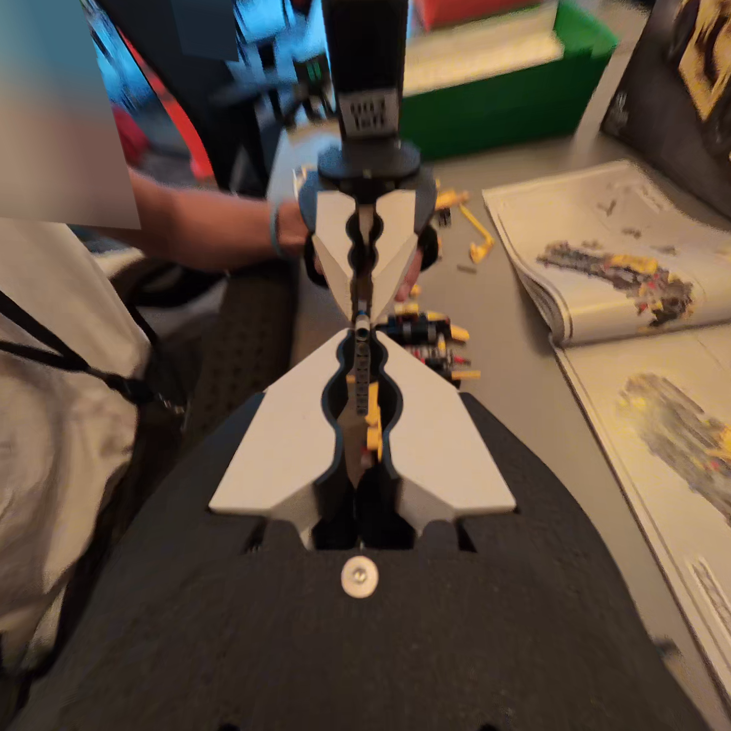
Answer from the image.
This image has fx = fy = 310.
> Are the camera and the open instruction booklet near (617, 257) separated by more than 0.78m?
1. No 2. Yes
1
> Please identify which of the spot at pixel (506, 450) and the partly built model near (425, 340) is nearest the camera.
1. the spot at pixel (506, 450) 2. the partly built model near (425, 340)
1
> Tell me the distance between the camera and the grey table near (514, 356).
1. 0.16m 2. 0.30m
2
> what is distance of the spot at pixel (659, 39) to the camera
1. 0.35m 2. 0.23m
1
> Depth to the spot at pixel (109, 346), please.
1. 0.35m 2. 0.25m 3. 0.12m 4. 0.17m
1
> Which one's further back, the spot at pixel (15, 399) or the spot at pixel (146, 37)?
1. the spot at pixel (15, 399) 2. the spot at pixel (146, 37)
2
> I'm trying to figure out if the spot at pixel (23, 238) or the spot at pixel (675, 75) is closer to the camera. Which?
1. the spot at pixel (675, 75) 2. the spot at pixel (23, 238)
2
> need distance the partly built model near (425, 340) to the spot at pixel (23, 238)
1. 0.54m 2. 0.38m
2
